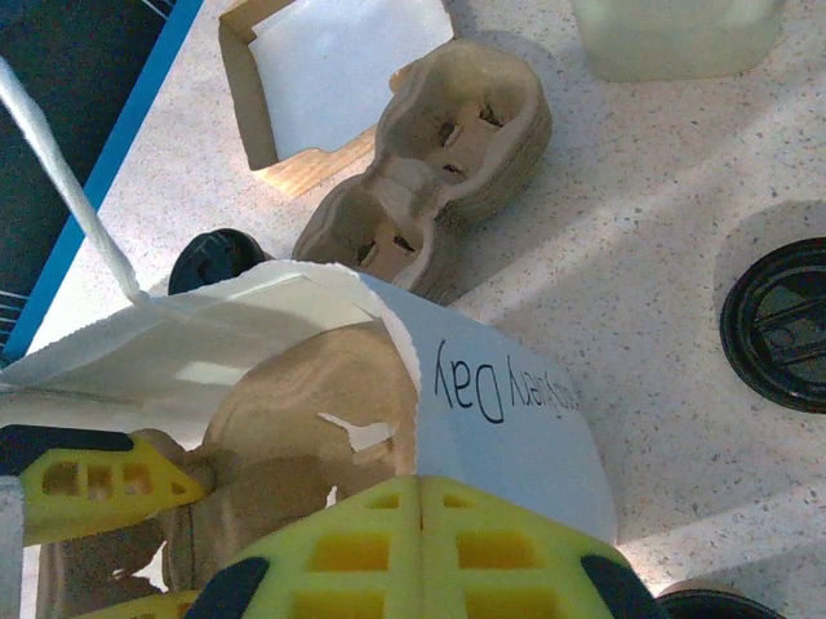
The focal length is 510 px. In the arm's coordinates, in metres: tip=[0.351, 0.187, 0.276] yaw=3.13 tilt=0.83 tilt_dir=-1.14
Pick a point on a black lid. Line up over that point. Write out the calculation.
Black lid: pixel (772, 319)
Where the gripper would land: (594, 468)
Offset right in the image ≈ 0.105 m
Offset up in the image ≈ 0.079 m
Image right, in the arm's axes = (cos(yaw), sin(yaw)) = (cos(3.13), sin(3.13)) = (-1.000, 0.012)
Image up, in the arm's axes = (-sin(yaw), cos(yaw)) = (-0.012, -1.000)
Move = offset right * image right + offset up * image up = 0.105 * (-1.000, 0.012) + 0.079 * (-0.012, -1.000) = (-0.106, -0.078) m
Target = tip + move = (0.351, 0.187) + (-0.106, -0.078) = (0.245, 0.109) m
Length of the move = sqrt((-0.106)^2 + (-0.078)^2) = 0.132 m
Lined up before the move (within 0.02 m)? 0.132 >= 0.02, so no
